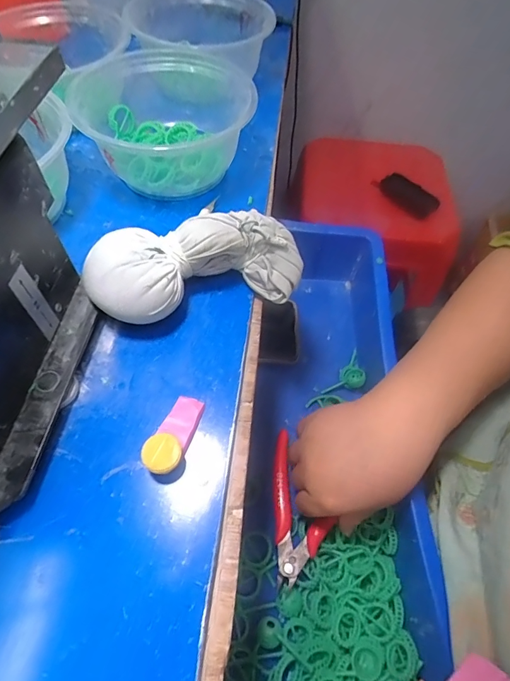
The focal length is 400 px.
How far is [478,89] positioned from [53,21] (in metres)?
0.78

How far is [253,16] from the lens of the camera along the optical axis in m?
0.40

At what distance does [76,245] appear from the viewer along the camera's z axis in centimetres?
29.7

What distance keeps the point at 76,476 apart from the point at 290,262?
18.3 cm

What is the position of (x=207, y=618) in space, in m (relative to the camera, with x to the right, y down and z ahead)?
(-0.021, 0.126, 0.181)

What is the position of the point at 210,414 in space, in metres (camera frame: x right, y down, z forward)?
(-0.026, 0.043, 0.232)

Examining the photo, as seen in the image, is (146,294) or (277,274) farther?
(277,274)

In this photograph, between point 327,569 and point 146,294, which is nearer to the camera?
point 146,294

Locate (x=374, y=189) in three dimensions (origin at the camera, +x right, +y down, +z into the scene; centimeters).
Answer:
(22.4, -28.1, 74.8)

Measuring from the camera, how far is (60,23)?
376mm

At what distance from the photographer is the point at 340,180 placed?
0.85 metres

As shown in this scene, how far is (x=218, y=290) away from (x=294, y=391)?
159 millimetres

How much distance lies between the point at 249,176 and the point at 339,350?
0.639 feet

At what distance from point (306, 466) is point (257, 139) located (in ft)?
0.95

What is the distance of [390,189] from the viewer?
73.9 centimetres

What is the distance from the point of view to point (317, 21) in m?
0.71

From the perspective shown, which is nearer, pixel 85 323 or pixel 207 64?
pixel 85 323

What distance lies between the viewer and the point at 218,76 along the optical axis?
1.080 feet

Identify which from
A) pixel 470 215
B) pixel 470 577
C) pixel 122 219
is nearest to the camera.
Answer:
pixel 470 577

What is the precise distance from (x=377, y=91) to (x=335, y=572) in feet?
2.76

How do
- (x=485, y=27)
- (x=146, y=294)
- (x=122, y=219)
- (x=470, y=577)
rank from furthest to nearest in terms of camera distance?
1. (x=485, y=27)
2. (x=122, y=219)
3. (x=470, y=577)
4. (x=146, y=294)

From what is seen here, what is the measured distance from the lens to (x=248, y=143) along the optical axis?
14.31 inches

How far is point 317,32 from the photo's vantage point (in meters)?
0.75
